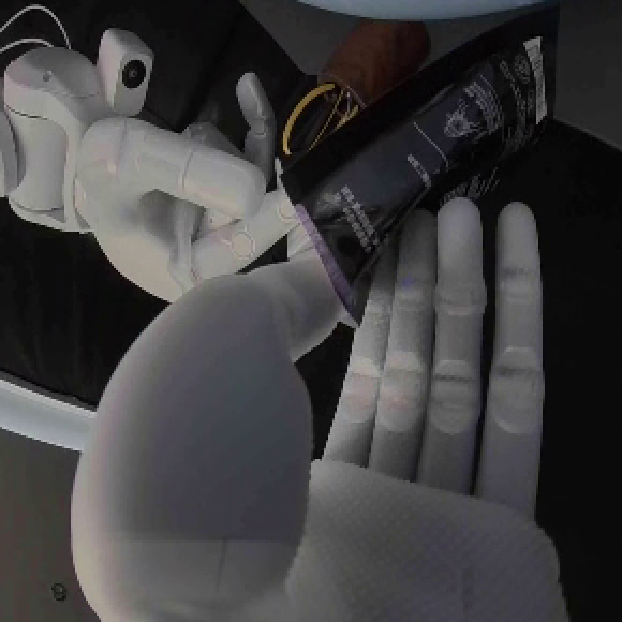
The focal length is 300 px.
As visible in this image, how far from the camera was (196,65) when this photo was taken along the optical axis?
84.3 centimetres

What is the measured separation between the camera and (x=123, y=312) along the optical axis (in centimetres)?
111.2

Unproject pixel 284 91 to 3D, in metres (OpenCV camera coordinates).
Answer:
(-0.101, -0.678, 1.003)

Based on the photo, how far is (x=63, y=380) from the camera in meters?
1.090

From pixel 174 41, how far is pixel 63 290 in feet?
2.852

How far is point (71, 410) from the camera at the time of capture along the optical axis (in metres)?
1.132

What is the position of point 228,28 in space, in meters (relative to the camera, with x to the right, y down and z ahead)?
(-0.284, -0.792, 0.819)

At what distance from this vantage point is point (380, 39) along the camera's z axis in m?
0.249

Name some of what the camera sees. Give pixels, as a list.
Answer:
- dark face-mask packet (434, 151)

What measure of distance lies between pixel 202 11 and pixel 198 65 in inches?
6.10

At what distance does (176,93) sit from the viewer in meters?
0.860

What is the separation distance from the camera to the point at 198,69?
0.853 metres

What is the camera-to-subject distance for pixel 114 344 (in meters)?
1.157

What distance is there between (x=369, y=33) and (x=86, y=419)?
1.659m

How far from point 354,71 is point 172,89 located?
0.901 meters
